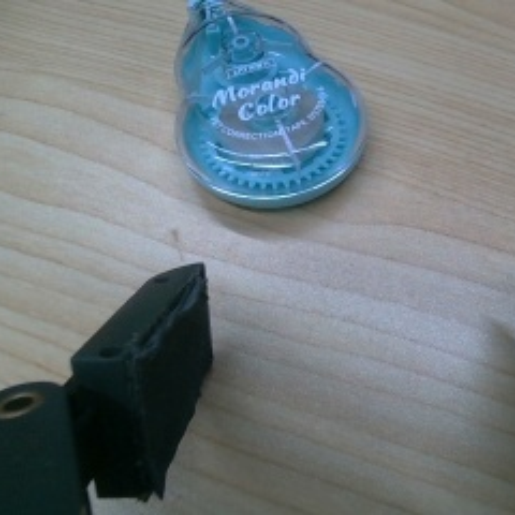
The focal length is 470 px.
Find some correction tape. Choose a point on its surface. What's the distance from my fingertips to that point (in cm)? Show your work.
Where the fingertips would meet: at (364, 284), depth ≈ 11.2 cm
Correction tape: at (269, 112), depth ≈ 12.2 cm
Forward = object depth − fingertip depth = 12.2 − 11.2 = 1.0 cm
Right of the fingertips ≈ -2.4 cm
Down from the fingertips ≈ -4.4 cm
Total distance = √(forward² + right² + down²) = √(1.0² + (-2.4)² + (-4.4)²) = 5.1 cm
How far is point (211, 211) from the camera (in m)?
0.125
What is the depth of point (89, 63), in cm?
15.6
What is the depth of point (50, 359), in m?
0.105
